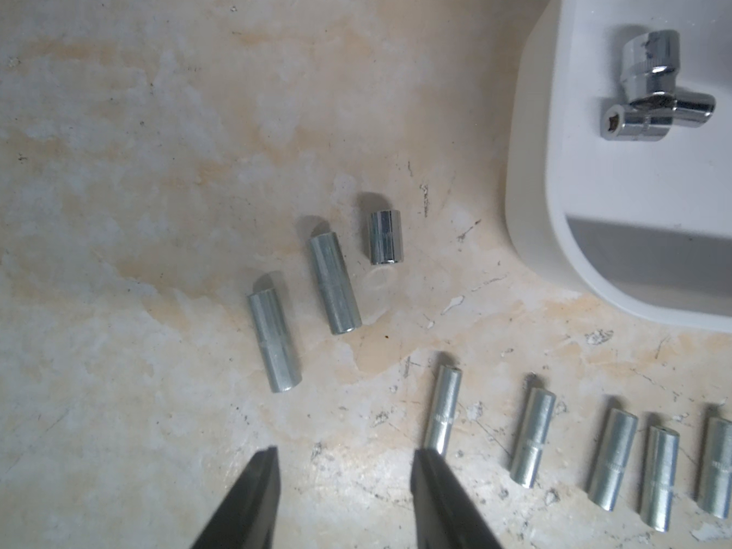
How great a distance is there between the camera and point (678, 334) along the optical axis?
206mm

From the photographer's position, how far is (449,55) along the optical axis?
20.0cm

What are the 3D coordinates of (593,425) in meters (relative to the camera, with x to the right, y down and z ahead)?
(0.122, 0.076, 0.204)

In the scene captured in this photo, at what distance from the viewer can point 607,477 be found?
197mm

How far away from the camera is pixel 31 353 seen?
0.190 meters

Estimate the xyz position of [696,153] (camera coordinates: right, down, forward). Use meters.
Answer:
(0.180, -0.063, 0.203)

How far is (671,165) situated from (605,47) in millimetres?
71

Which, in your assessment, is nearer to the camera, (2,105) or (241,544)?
(241,544)

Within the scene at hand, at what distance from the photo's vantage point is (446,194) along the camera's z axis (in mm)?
200

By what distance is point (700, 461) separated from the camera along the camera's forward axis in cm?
20.7

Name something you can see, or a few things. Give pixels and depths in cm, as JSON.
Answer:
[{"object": "table", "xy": [72, 215], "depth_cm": 19.1}]

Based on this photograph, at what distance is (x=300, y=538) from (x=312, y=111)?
0.213 m

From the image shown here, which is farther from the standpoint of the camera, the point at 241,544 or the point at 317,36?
the point at 317,36

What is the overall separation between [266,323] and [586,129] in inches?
7.73

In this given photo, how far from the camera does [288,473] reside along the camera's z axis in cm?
19.6

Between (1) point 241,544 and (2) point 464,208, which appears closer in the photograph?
(1) point 241,544

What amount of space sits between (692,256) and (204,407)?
10.78 inches

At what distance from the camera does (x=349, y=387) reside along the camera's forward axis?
0.198 metres
